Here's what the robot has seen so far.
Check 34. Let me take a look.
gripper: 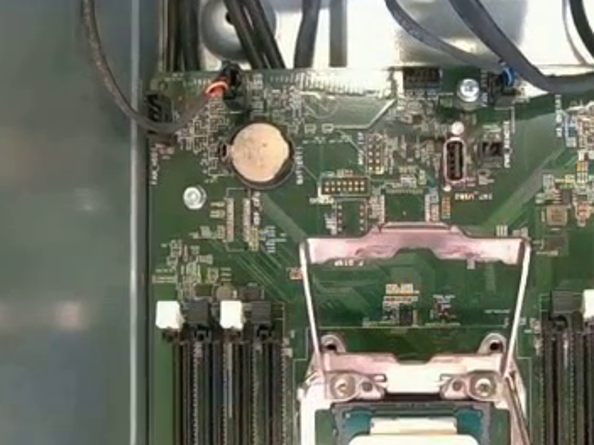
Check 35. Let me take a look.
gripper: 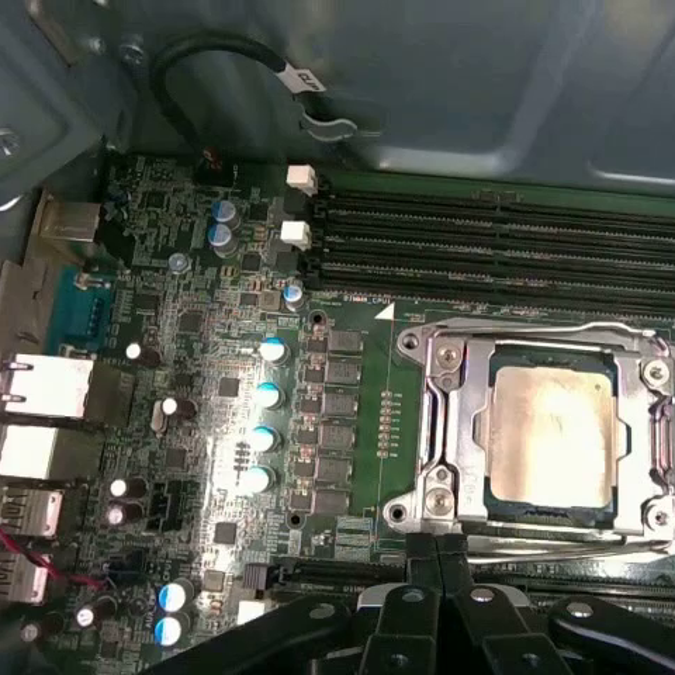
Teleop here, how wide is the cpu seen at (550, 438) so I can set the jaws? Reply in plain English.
Side to side, the width of the cpu seen at (550, 438) is about 4.0 cm.
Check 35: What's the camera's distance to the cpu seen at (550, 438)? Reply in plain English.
From where the picture was taken, the cpu seen at (550, 438) is about 17.5 cm away.
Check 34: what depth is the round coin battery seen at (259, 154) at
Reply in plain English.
Looking through the camera, the round coin battery seen at (259, 154) is about 22.4 cm away.
